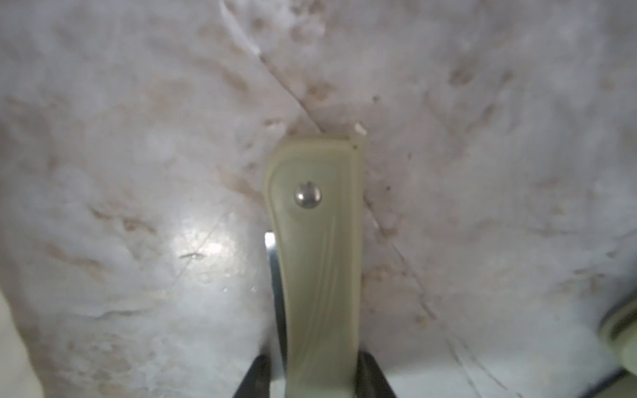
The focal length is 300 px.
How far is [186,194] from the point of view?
73 millimetres

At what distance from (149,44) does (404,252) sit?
0.241ft

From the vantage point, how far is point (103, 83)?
6.3cm

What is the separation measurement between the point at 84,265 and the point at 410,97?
0.09 m

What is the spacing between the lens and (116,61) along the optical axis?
2.42 inches

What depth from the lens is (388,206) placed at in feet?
0.24

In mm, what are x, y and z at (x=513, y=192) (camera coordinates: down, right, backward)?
(-1, 47, -72)

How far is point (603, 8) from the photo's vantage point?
0.189 feet

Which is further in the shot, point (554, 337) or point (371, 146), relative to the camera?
point (554, 337)

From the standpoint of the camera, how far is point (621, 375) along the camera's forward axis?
0.316 feet

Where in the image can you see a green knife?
[316,260]

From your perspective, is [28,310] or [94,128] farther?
[28,310]

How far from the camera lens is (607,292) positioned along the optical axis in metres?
0.08

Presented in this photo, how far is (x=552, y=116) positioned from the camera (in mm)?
65

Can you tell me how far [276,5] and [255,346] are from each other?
8.6cm

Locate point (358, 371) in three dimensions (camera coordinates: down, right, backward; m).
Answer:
(0.049, 0.012, -0.091)

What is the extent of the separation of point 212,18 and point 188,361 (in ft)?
0.30
